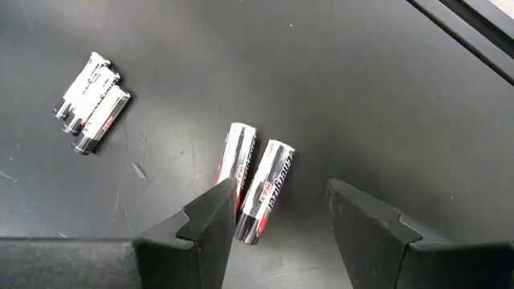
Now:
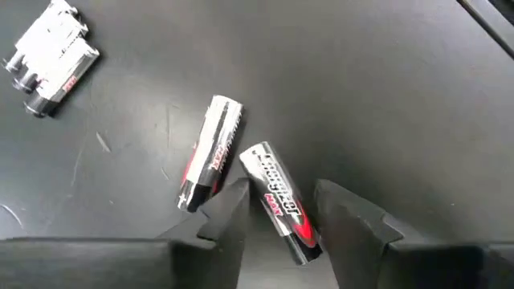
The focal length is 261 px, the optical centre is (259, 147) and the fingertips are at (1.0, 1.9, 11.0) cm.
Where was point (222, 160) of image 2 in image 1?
[243, 177]
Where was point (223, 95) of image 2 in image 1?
[240, 122]
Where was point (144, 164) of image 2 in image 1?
[175, 186]
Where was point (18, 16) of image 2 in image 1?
[64, 72]
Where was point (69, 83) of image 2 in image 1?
[107, 123]
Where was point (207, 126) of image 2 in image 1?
[228, 149]
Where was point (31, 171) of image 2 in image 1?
[80, 201]
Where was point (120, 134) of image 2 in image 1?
[153, 162]
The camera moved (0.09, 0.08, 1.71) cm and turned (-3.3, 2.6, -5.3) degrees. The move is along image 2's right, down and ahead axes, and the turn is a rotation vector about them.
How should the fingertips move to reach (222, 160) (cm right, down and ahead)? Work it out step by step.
Same point in image 1: (243, 177)
Lens distortion: small
Corrected for the turn = (243, 177) rotated by (3.3, -2.6, 5.3) degrees = (229, 160)
Shift in x = 229 - 222 = 7 px, too small to triangulate
Estimated depth ≈ 10.9 cm
Right of the camera = (x - centre x) * depth / focal length = (222 - 259) * 10.9 / 261 = -1.5 cm
Down from the camera = (y - centre y) * depth / focal length = (160 - 147) * 10.9 / 261 = 0.5 cm
Offset = (right, down, depth) - fingertips = (-1.5, 0.5, 10.9) - (1.0, 1.9, 11.0) = (-2.5, -1.4, -0.1) cm
Would closing now pinch that exact spot? maybe
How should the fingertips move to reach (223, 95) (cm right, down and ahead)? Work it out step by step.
Same point in image 1: (240, 122)
Lens distortion: small
Corrected for the turn = (240, 122) rotated by (3.3, -2.6, 5.3) degrees = (231, 104)
Shift in y = 104 - 95 = 9 px, too small to triangulate
Estimated depth ≈ 11.7 cm
Right of the camera = (x - centre x) * depth / focal length = (223 - 259) * 11.7 / 261 = -1.6 cm
Down from the camera = (y - centre y) * depth / focal length = (95 - 147) * 11.7 / 261 = -2.3 cm
Offset = (right, down, depth) - fingertips = (-1.6, -2.3, 11.7) - (1.0, 1.9, 11.0) = (-2.6, -4.2, 0.7) cm
Would closing now pinch that exact spot? no
